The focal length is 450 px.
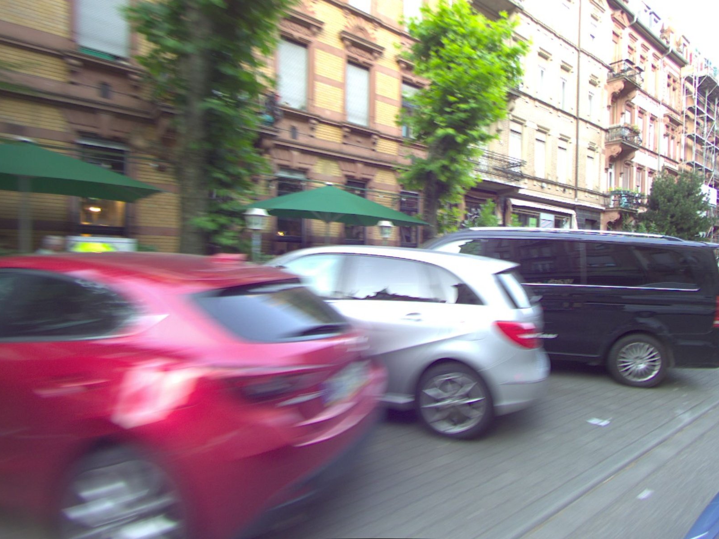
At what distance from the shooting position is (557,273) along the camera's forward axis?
17.7 ft

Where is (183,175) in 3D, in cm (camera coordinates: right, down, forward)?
(-327, -168, 848)

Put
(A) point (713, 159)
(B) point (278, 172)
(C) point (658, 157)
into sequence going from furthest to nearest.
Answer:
1. (A) point (713, 159)
2. (C) point (658, 157)
3. (B) point (278, 172)

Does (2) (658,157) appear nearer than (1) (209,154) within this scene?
No

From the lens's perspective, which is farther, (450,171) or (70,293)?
(450,171)

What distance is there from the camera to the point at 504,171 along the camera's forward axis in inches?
752

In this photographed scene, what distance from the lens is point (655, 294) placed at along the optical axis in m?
5.34

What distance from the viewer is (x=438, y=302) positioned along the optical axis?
3.83 m

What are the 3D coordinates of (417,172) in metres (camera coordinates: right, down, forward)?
(1.50, -2.41, 11.39)

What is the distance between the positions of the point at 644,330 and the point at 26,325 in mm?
6143

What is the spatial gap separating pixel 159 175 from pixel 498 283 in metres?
9.69

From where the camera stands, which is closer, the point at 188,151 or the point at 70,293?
the point at 70,293

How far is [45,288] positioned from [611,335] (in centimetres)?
573

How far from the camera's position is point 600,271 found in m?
5.51

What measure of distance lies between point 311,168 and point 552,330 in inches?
375

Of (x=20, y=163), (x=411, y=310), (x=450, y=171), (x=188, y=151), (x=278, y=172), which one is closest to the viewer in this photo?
(x=411, y=310)

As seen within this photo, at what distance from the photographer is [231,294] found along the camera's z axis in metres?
2.33

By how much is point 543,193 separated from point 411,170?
38.8 feet

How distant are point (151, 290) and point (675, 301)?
5727 mm

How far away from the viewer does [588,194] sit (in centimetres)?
2361

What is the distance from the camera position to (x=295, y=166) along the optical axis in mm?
13128

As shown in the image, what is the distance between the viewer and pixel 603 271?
5.49 metres

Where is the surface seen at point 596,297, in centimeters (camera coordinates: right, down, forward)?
(300, 34, 549)
